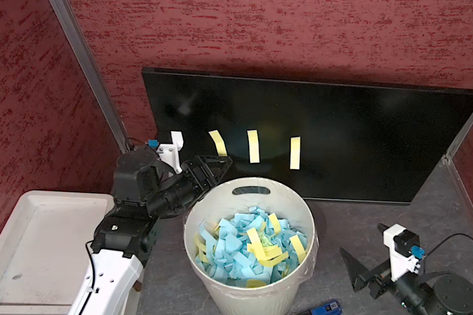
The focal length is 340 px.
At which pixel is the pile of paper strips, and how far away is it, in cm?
(253, 247), 71.7 cm
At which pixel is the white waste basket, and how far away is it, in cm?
(273, 305), 71.2 cm
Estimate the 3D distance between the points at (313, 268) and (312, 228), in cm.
7.8
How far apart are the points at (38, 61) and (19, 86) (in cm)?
9.5
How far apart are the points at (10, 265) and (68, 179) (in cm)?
28.8
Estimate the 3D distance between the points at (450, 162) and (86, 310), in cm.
125.7
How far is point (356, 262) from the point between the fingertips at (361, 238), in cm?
7.1
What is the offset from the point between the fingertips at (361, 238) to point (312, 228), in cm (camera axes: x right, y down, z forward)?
-9.1, -1.6, 2.3
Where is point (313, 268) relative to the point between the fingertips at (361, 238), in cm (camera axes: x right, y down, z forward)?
-9.1, 6.3, 1.9
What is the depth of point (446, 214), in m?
1.06
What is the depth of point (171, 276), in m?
0.92
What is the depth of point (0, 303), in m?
0.64
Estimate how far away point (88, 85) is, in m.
1.02
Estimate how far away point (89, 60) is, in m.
0.98
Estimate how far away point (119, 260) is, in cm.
47.7
